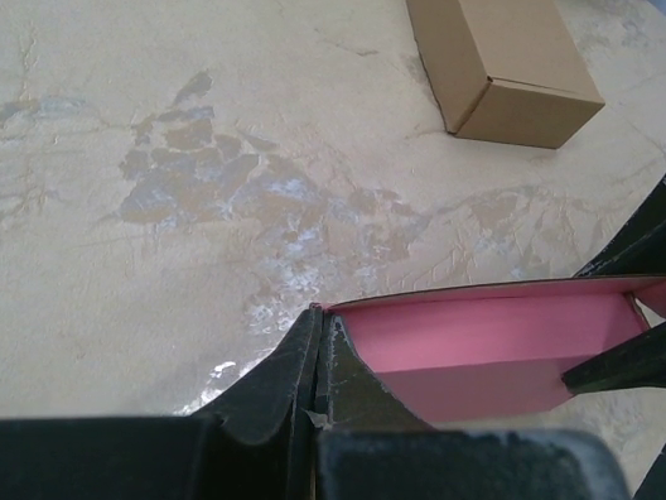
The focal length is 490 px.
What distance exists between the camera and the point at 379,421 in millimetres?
74

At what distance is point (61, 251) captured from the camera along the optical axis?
231mm

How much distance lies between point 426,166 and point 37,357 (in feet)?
0.78

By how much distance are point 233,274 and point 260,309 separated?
0.074 ft

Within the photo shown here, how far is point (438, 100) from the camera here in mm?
351

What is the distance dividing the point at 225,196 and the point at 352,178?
0.08 m

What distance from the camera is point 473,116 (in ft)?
1.06

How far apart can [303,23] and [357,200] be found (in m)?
0.16

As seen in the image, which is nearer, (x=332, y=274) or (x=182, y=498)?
(x=182, y=498)

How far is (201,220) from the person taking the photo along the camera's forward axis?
25.8cm

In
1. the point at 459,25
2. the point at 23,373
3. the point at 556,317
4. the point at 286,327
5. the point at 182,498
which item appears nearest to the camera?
the point at 182,498

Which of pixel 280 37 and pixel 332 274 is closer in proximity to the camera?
pixel 332 274

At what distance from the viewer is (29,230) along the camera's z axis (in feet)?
0.76

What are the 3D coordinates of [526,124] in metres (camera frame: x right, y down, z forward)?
(0.135, -0.087, 0.335)

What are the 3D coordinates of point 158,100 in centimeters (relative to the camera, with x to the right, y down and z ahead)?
(-10.2, -8.7, 28.9)

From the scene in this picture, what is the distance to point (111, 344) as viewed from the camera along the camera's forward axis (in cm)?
21.7

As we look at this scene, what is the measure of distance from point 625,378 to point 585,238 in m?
0.18

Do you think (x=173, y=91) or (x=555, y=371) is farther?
(x=173, y=91)

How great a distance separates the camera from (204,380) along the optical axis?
220 millimetres

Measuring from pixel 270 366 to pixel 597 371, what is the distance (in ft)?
0.43

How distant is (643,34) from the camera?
0.50 meters

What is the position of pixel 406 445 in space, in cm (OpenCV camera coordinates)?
(0.5, 1.3, 3.3)

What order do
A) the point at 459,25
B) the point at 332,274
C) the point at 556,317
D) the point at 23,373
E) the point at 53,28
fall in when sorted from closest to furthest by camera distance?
1. the point at 556,317
2. the point at 23,373
3. the point at 332,274
4. the point at 53,28
5. the point at 459,25
